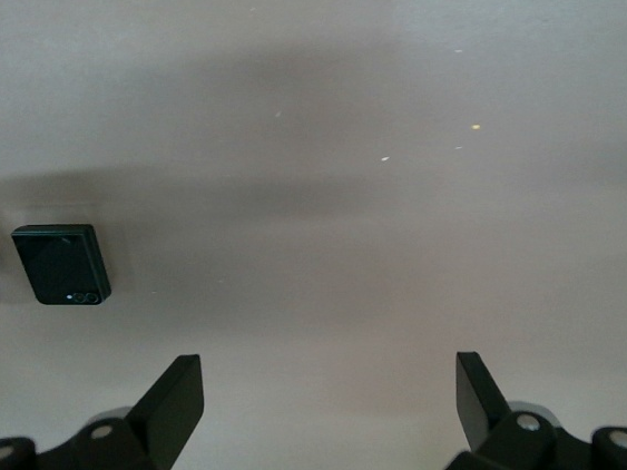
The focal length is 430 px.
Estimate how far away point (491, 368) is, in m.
0.45
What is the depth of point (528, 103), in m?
0.35
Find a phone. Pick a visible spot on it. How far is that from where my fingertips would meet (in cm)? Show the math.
Where the fingertips would meet: pixel (329, 361), depth ≈ 16.4 cm
Phone: pixel (60, 263), depth ≈ 41.2 cm
Forward = object depth - fingertip depth = 41.2 - 16.4 = 24.8 cm
Right of the fingertips ≈ -27.6 cm
Down from the fingertips ≈ -0.3 cm
Straight-line distance = sqrt(forward^2 + right^2 + down^2) = sqrt(24.8^2 + (-27.6)^2 + (-0.3)^2) = 37.1 cm
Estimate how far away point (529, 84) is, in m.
0.34
